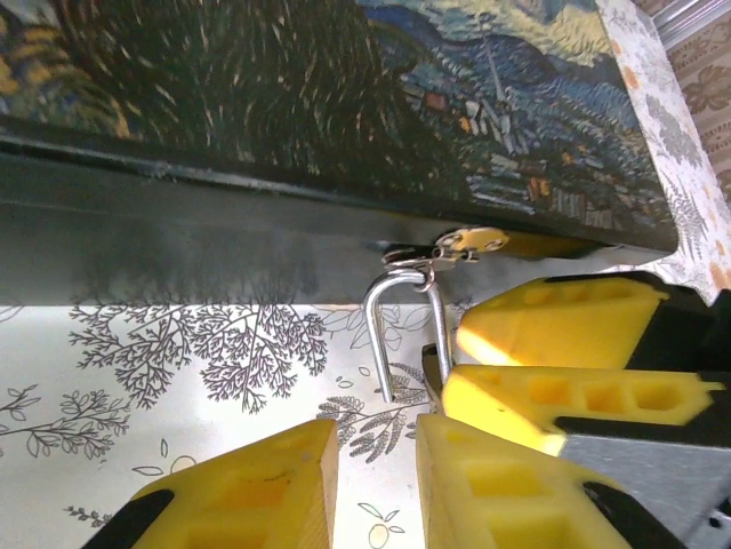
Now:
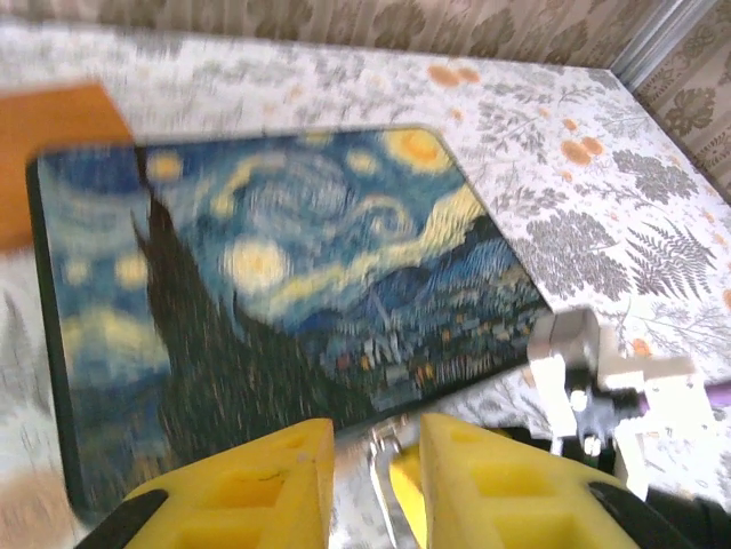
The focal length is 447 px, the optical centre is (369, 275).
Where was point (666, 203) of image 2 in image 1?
[679, 163]
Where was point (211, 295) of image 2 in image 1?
out of view
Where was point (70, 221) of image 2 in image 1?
out of view
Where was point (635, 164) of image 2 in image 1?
[661, 115]
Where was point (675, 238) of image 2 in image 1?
[682, 198]
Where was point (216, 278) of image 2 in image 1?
out of view
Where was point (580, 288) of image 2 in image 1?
hidden
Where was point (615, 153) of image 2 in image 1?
[647, 96]
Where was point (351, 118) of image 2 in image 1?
out of view
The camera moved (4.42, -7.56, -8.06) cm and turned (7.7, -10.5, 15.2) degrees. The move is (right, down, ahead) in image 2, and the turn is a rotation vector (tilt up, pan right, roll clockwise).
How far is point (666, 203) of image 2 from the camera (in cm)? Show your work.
Match in image 1: (679, 163)
Lens distortion: small
With the camera's turn undone = (679, 163) rotated by (-7.7, 10.5, -15.2) degrees = (762, 116)
Shift in x = 762 - 666 = 96 px
Pixels from centre = 762 - 369 = 393 px
Depth = (focal length × move right - pixels from centre × move ahead) / shift = (447 × 4.42 - 393 × (-8.06)) / 96 = (1975.74 - (-3167.58)) / 96 = 5143.32 / 96 = 53.6 cm
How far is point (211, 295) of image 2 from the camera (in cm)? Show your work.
Match in image 1: out of view, so can't triangulate
Depth by eye ≈ 20.0 cm
